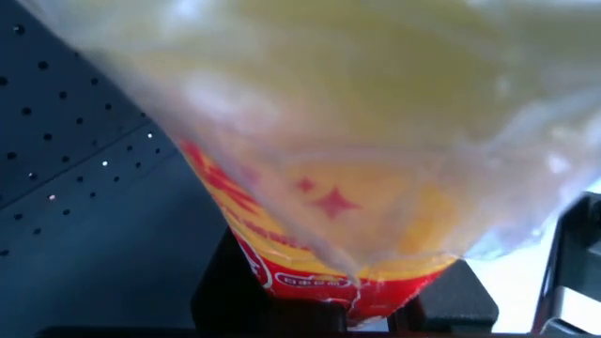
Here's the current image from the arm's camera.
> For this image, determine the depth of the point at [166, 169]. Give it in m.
It's about 0.323 metres away.
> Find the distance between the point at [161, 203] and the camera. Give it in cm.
Approximately 31.2 centimetres.
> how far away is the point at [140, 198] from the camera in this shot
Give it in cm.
30.3 centimetres, roughly.
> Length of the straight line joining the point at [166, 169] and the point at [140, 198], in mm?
Close to 39 millimetres.
